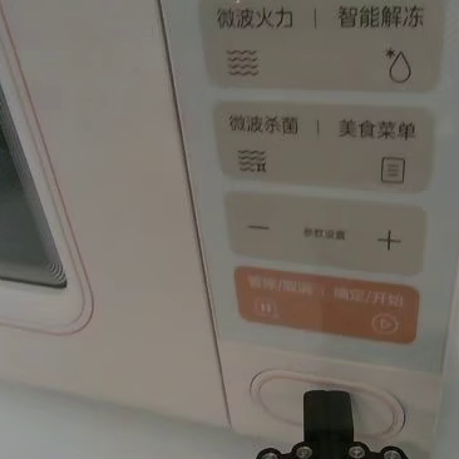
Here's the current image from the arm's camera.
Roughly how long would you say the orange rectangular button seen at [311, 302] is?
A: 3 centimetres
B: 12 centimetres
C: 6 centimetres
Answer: C
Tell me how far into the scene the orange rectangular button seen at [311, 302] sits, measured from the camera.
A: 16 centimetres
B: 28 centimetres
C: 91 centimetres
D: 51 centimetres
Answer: A
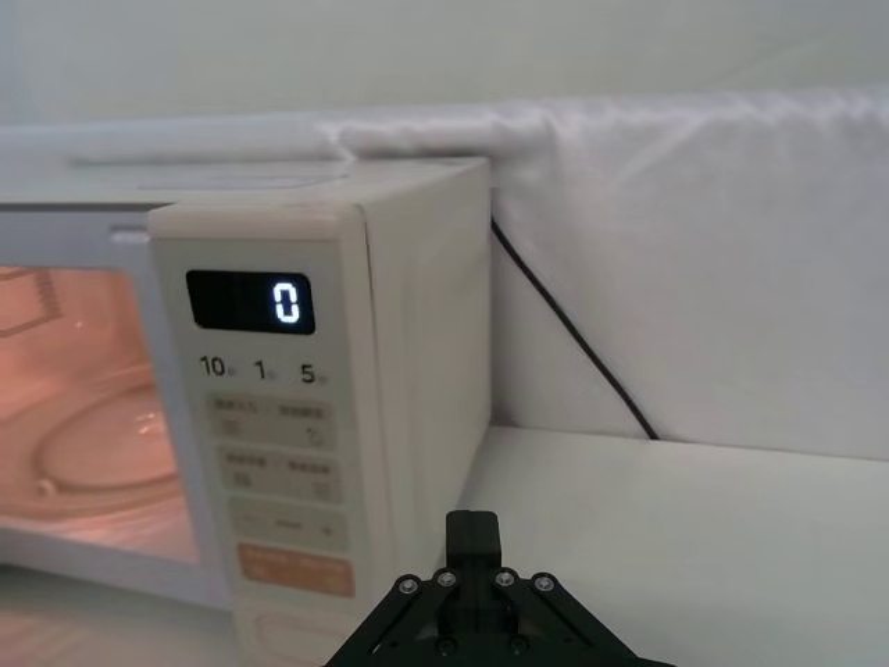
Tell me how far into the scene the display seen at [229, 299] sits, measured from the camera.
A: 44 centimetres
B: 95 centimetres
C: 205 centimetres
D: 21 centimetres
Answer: D
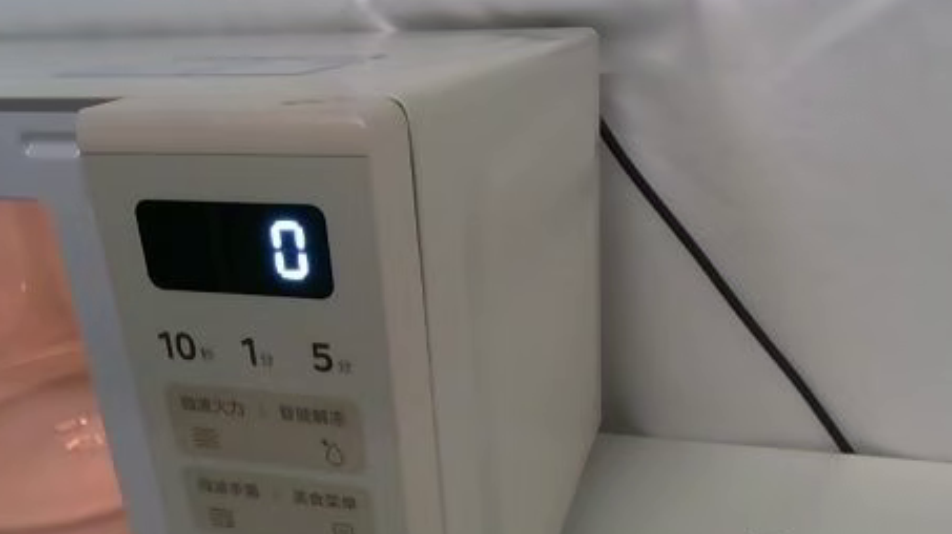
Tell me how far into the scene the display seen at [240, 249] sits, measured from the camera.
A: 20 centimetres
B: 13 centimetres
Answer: A
